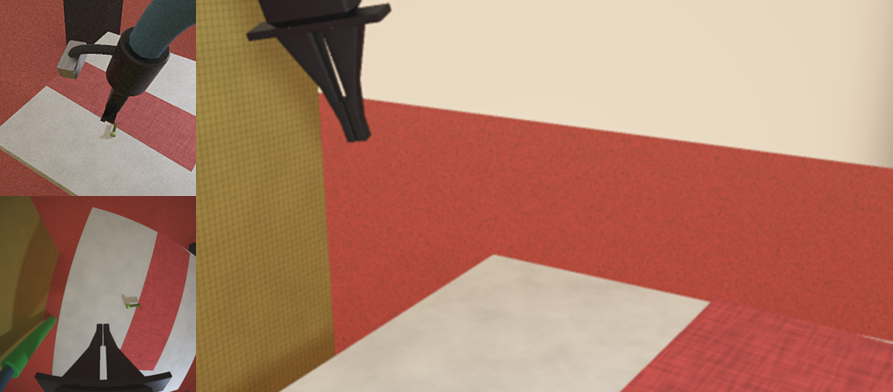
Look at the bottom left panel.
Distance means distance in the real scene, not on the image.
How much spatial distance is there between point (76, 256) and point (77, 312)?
18.0cm

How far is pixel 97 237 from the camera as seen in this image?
37.4cm

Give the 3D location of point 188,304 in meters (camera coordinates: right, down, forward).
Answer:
(0.418, 0.049, 0.439)

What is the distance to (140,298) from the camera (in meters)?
0.400

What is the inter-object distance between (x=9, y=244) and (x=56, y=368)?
50.3cm

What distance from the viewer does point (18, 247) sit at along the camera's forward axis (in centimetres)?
42.2

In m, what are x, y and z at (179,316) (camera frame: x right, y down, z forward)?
(0.358, 0.101, 0.433)

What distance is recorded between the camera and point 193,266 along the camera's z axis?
438 mm

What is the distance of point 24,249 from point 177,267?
0.709 metres

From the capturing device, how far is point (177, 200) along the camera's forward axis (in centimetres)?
135.5

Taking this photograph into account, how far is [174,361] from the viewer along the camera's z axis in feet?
1.458

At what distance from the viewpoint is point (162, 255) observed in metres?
0.409

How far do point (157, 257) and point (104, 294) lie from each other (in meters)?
0.254

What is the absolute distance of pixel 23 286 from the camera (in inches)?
23.16

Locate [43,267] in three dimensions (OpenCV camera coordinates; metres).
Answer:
(-0.415, -0.204, 0.837)

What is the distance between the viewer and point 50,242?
79.7 cm

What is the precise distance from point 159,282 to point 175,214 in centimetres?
184.7
